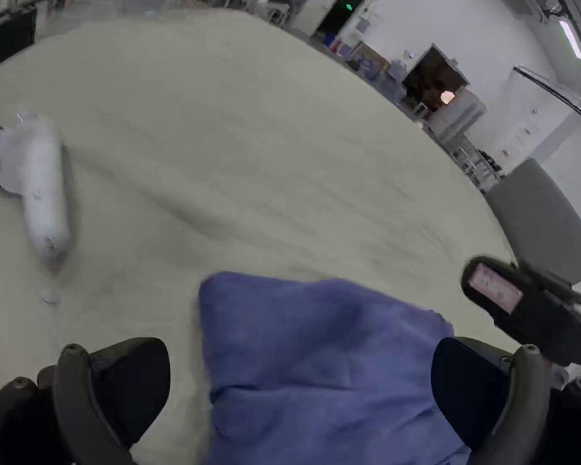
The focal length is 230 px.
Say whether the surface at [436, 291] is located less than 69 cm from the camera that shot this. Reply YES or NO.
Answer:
YES
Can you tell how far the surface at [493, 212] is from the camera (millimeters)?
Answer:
1231
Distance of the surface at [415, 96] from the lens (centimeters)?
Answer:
590.6
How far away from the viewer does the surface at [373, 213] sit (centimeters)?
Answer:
30.5
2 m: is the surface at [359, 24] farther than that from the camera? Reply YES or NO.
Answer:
YES
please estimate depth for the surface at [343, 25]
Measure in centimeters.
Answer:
468.7
